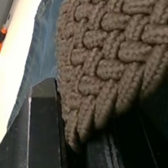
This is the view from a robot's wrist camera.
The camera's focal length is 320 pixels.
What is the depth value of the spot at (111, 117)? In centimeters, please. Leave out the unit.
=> 6.2
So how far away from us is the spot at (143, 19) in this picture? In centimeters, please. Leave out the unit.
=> 6.2
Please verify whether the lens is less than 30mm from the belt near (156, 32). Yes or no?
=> No.
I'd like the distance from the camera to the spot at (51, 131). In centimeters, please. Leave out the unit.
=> 6.3
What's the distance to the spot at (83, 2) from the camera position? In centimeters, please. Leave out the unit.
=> 7.1
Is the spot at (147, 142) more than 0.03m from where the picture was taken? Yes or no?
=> Yes.
